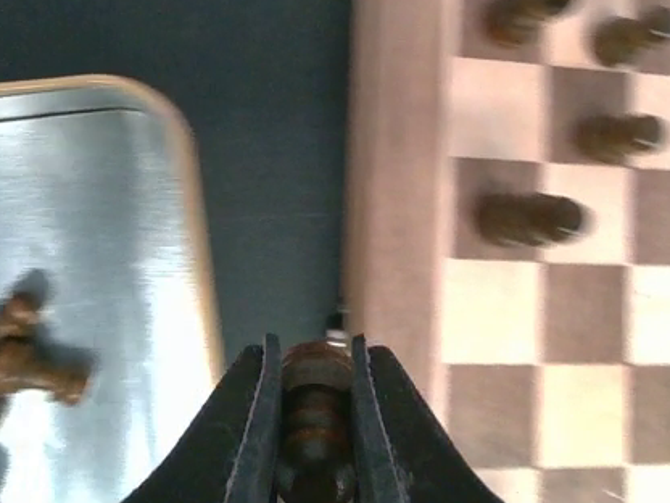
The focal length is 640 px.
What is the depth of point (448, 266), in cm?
18.9
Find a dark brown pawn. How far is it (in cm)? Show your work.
Pixel: (607, 139)
Edges: (575, 141), (667, 137)
Size in the image = sqrt((667 - 575)^2 + (141 - 137)^2) = 92 px
Real size: about 2.8 cm
Depth = focal length * real size / size in the image = 640 * 2.8 / 92 = 19.5 cm
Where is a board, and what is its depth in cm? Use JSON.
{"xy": [625, 378], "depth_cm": 19.5}
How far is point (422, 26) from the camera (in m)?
0.193
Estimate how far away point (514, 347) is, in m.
0.190
